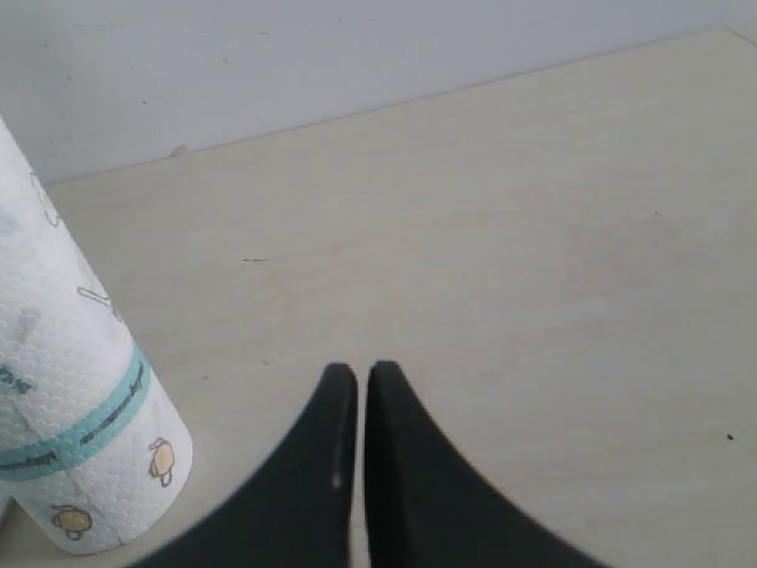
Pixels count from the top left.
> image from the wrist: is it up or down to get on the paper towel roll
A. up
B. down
B
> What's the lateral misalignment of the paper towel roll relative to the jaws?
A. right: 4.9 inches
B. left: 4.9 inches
B
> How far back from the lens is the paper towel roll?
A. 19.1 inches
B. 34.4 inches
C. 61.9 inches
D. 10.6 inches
D
